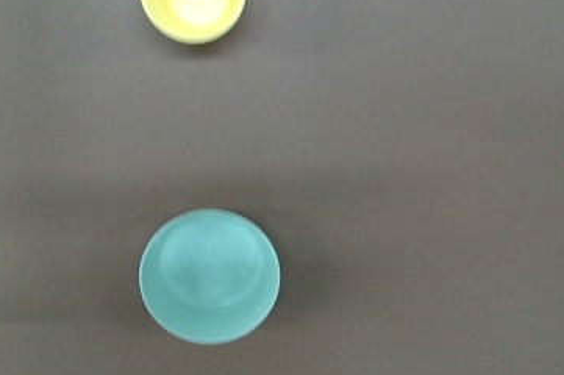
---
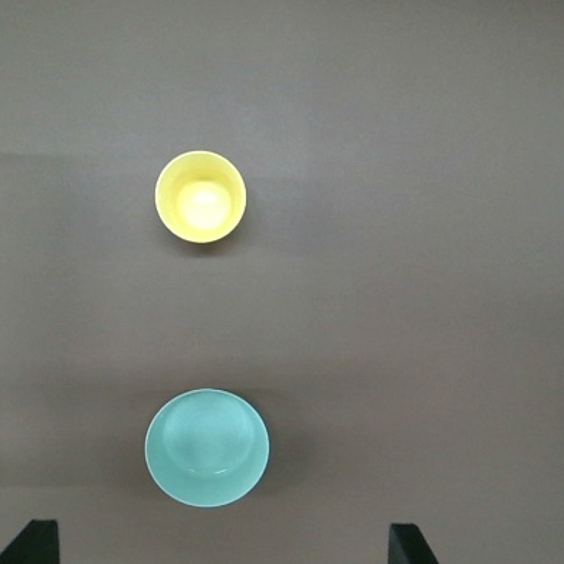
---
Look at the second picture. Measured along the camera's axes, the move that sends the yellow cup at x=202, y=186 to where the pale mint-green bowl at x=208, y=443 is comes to 2 millimetres right, 261 millimetres down and 42 millimetres forward.
